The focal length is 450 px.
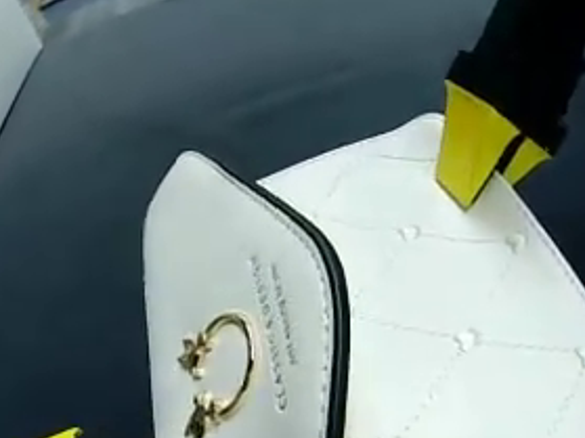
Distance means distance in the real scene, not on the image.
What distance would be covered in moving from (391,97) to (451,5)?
0.23 meters

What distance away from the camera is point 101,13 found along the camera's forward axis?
673 millimetres

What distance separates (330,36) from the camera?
41.3cm

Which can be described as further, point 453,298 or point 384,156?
point 384,156

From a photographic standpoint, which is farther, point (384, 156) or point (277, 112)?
point (277, 112)

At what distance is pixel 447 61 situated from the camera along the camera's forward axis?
0.35 metres

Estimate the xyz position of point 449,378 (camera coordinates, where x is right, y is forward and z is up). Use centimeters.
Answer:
(5.0, 12.3, -4.5)

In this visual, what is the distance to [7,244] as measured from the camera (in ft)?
0.90

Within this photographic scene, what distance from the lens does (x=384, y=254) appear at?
0.522 ft

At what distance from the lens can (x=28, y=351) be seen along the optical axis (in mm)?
205

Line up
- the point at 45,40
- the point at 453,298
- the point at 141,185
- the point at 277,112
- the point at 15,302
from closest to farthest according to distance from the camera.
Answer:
the point at 453,298, the point at 15,302, the point at 141,185, the point at 277,112, the point at 45,40

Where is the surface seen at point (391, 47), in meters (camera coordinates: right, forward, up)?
(0.097, 0.382, 0.157)

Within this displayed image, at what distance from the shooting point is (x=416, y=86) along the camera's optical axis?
0.33 metres

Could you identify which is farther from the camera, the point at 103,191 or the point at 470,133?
the point at 103,191

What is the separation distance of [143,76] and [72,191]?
177mm

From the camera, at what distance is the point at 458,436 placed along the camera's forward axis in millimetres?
110

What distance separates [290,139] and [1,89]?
0.39 m

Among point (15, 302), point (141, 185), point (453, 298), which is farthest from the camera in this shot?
point (141, 185)

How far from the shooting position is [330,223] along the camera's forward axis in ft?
0.59

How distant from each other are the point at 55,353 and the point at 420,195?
0.20 metres

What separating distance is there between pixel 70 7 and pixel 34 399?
0.94 m

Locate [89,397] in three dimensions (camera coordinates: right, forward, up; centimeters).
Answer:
(-9.5, 18.3, -8.5)

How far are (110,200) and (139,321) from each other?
0.11 m
